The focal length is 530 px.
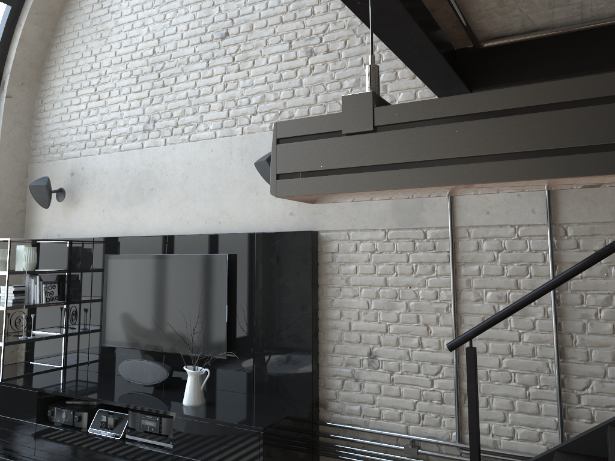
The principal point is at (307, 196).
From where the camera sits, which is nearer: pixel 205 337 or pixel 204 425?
pixel 204 425

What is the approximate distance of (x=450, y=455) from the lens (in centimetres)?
320

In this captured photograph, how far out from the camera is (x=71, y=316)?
4832 millimetres

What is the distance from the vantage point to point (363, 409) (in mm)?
3534

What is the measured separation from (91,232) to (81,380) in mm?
1331

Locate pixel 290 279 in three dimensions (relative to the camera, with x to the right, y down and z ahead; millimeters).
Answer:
(-118, 594, 3784)

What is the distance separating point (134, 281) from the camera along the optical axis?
4416 mm

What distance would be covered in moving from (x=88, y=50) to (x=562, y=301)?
15.4 feet

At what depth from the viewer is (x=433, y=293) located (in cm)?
338

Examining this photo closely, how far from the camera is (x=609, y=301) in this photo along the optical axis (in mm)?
2924

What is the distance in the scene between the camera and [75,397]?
12.6ft

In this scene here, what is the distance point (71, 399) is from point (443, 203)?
3.18 m

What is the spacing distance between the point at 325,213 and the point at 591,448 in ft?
6.80

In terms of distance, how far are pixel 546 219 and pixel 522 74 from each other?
1149 mm

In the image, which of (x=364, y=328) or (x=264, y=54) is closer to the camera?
(x=364, y=328)

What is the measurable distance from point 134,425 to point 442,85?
3.01m

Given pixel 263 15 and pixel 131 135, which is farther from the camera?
pixel 131 135

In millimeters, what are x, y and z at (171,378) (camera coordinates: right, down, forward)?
(-1078, 1447, 4212)

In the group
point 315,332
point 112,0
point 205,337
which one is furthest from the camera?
point 112,0

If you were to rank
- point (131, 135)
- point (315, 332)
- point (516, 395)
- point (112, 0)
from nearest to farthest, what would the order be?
1. point (516, 395)
2. point (315, 332)
3. point (131, 135)
4. point (112, 0)

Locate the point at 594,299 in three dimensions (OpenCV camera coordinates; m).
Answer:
(1.60, 0.58, 2.95)

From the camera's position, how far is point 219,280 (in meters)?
4.00

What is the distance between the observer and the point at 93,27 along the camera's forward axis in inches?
206
